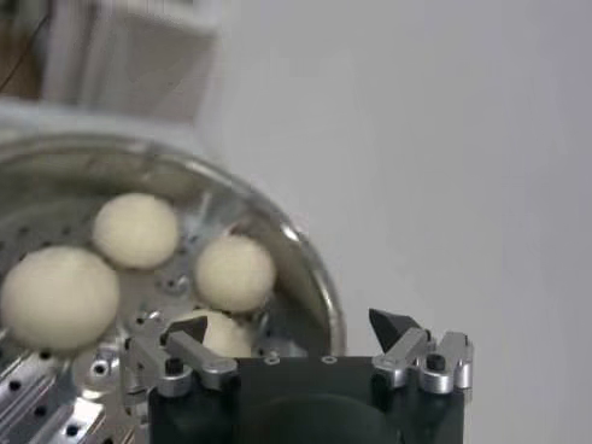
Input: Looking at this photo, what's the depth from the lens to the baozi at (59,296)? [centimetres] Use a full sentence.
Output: The camera is separated from the baozi at (59,296) by 25.5 centimetres.
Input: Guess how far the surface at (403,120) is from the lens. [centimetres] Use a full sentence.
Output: The surface at (403,120) has a depth from the camera of 56.6 centimetres.
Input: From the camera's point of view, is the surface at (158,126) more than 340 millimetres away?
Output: yes
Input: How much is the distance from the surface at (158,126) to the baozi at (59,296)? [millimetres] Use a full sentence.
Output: Between the surface at (158,126) and the baozi at (59,296), the distance is 664 millimetres.
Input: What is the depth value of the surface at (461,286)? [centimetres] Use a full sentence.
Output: From where the picture was taken, the surface at (461,286) is about 50.7 centimetres away.
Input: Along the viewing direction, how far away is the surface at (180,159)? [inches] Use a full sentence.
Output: The estimated depth of the surface at (180,159) from the camera is 15.4 inches.
